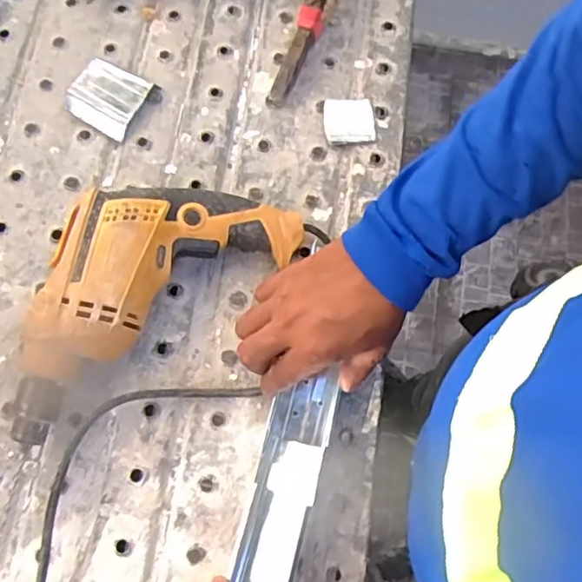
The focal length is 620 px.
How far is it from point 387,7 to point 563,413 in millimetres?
505

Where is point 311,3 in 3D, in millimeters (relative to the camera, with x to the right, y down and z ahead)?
(19, -264, 570)

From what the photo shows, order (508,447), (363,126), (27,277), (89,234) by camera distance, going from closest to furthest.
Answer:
(508,447) < (89,234) < (27,277) < (363,126)

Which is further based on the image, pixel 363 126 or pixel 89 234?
pixel 363 126

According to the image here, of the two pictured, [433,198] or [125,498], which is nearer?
[433,198]

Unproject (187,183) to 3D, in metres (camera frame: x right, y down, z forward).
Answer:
(-0.092, -0.095, 0.552)

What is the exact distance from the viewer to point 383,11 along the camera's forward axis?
24.31 inches

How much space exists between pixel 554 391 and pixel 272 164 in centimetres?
36.2

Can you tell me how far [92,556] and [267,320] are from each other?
8.54 inches

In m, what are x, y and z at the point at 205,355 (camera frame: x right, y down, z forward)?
(-0.069, 0.052, 0.500)

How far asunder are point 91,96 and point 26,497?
343 millimetres

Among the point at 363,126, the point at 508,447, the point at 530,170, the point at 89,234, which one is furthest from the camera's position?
the point at 363,126

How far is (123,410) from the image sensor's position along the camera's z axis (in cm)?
48.4

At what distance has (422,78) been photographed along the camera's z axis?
5.411 feet

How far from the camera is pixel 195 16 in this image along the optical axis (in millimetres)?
610

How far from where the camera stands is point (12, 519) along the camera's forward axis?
46.1cm

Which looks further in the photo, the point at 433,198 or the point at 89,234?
the point at 89,234

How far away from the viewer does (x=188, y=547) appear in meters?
0.455

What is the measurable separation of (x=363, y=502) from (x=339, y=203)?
25.1cm

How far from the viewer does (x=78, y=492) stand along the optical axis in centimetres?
46.6

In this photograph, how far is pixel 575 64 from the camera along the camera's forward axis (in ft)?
1.086

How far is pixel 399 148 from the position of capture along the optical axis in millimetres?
567

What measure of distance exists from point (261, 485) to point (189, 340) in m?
0.127
